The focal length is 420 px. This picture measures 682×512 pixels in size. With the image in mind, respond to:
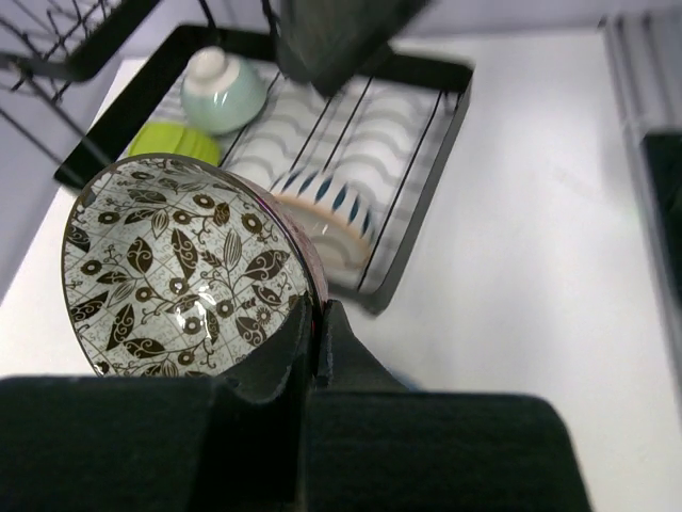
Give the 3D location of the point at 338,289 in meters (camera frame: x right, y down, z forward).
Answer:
(-0.001, 0.026, 0.359)

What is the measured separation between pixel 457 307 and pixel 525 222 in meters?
0.12

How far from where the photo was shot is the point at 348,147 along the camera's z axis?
0.49m

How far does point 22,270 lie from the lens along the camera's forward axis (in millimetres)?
505

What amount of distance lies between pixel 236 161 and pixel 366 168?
0.16 metres

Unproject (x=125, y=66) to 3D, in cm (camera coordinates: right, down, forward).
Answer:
(-33.7, -30.2, 65.0)

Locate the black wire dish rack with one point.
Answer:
(439, 160)

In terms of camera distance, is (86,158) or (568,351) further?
(86,158)

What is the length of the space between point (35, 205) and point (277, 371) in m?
0.62

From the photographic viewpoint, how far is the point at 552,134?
46.2 centimetres

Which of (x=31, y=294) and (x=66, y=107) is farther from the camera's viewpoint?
(x=66, y=107)

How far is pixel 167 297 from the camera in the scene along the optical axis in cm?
19.8

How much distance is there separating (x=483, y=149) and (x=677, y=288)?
227 mm

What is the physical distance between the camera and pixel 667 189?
40.3 cm

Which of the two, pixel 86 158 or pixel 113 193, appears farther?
pixel 86 158

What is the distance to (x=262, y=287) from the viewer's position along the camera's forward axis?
0.20 m

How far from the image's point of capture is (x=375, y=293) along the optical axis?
339 mm

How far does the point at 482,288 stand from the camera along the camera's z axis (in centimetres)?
39.9
